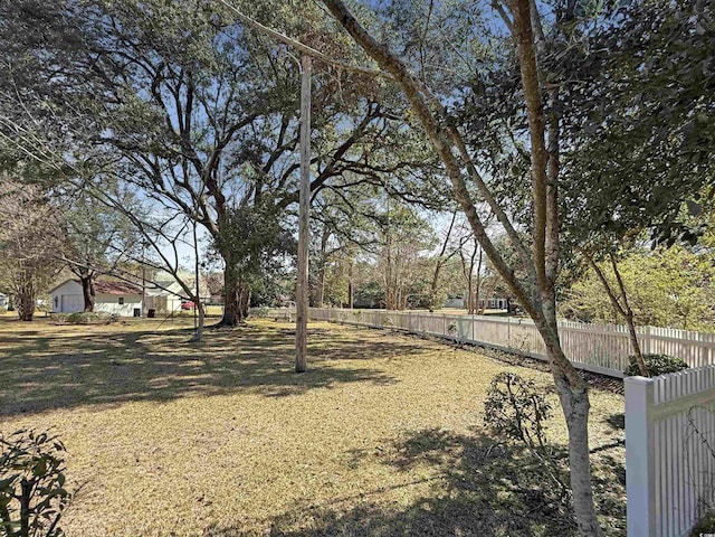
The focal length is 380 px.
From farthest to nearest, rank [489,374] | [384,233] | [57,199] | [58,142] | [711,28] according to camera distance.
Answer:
[384,233]
[57,199]
[58,142]
[489,374]
[711,28]

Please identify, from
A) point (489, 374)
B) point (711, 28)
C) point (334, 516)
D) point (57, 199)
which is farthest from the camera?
point (57, 199)

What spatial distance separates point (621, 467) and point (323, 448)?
264 centimetres

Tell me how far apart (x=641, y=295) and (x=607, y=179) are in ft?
21.0

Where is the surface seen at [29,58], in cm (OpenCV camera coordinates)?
(-676, -432, 793)

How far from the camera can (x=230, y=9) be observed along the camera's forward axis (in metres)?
2.69

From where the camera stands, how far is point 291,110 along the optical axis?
390 inches

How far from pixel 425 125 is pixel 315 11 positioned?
773cm

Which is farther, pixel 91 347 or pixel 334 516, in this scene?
pixel 91 347

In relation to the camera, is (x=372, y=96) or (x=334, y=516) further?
(x=372, y=96)

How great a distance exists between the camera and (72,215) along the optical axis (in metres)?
13.1

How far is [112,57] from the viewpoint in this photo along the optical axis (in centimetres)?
983

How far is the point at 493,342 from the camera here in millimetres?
10148

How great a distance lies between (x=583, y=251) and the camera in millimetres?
3367

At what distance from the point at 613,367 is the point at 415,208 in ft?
29.0

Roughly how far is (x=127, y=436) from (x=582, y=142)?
4870 millimetres

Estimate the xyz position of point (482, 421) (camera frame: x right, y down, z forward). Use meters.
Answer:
(1.46, 1.79, 4.52)

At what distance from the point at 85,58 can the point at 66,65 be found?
21.3 inches

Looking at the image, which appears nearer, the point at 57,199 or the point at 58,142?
the point at 58,142

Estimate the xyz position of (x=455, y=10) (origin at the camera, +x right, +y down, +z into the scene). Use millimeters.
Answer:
(1117, -2942, 4395)

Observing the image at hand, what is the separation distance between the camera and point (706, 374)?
2469 millimetres

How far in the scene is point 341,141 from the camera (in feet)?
45.6

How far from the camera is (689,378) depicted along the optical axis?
2.35 m
